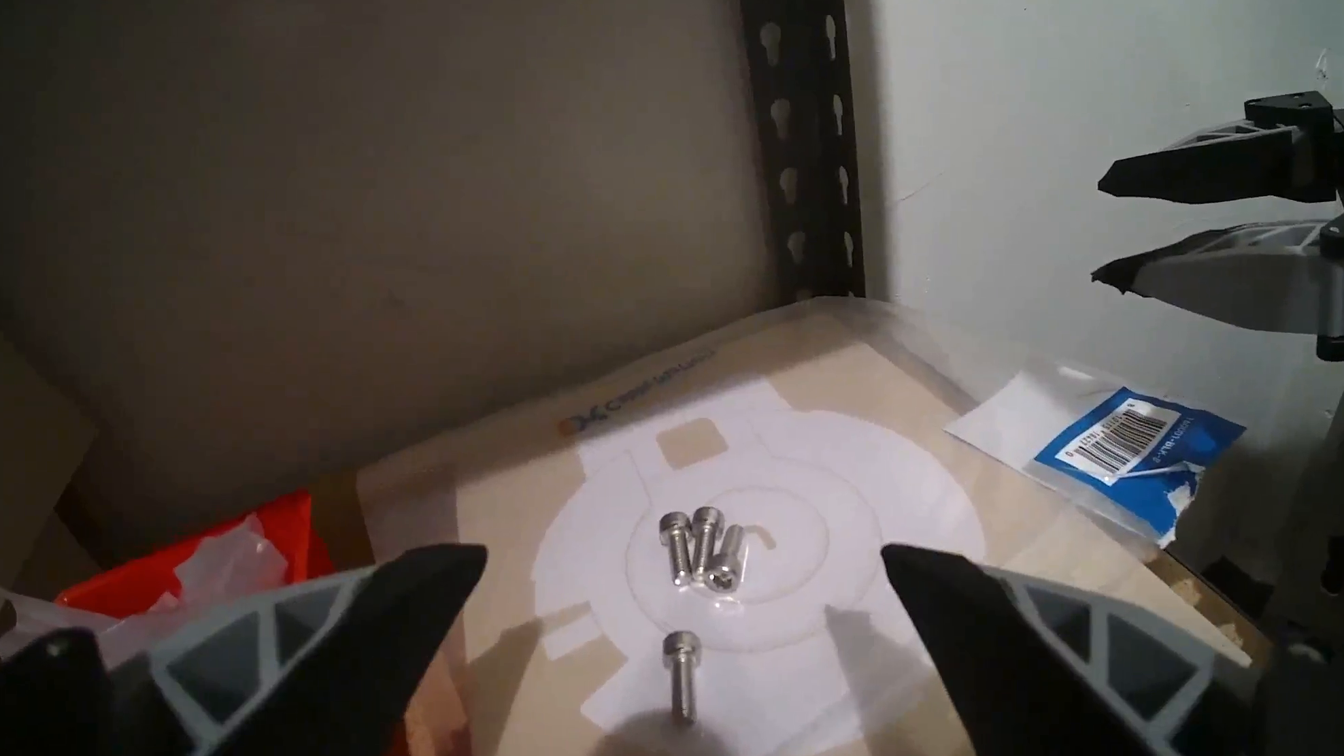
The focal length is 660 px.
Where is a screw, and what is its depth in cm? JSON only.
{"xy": [679, 645], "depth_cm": 17.0}
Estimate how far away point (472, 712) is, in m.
0.17
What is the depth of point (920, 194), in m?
0.41
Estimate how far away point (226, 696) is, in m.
0.07
